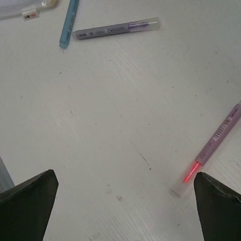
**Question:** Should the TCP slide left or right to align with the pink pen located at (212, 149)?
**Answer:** That's right.

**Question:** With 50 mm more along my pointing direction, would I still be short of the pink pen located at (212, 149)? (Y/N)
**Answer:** Y

